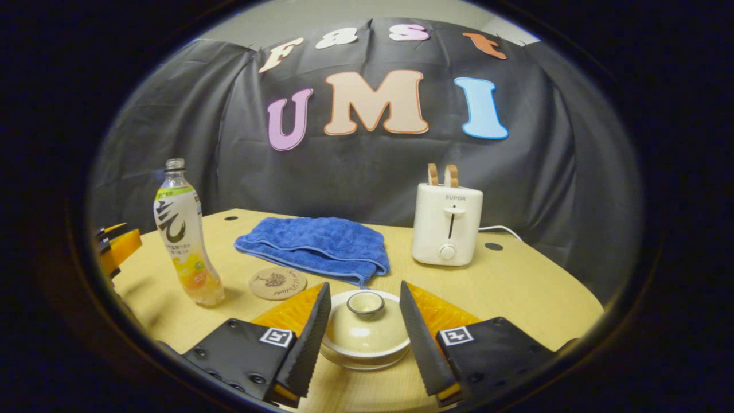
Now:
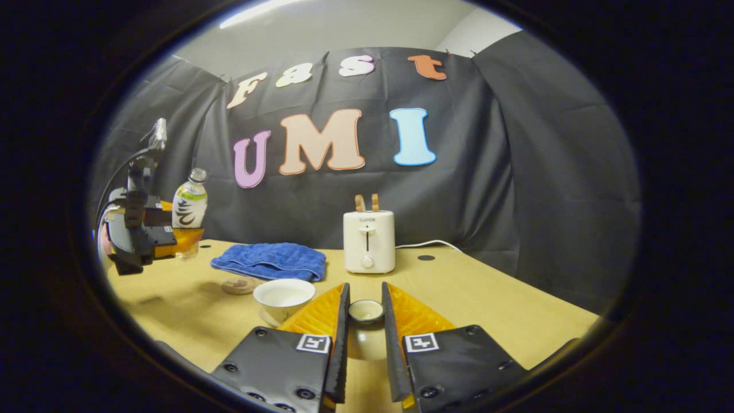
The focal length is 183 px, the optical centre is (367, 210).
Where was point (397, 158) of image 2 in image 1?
[465, 128]
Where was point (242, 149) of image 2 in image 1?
[278, 110]
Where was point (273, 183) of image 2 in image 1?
[315, 145]
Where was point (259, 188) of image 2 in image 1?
[297, 150]
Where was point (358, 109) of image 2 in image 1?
[418, 71]
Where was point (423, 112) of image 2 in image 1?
[491, 85]
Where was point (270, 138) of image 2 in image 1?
[312, 96]
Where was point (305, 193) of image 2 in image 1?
[354, 157]
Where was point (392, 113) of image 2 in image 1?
[457, 81]
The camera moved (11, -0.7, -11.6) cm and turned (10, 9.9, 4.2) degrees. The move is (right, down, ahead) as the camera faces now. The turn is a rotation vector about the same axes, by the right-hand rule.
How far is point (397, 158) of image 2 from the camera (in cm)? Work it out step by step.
Same point in image 1: (465, 128)
Lens distortion: too large to triangulate
Depth by eye ≈ 76.4 cm
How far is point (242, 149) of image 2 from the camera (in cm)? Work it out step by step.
Same point in image 1: (278, 110)
Lens distortion: too large to triangulate
Depth by eye ≈ 79.1 cm
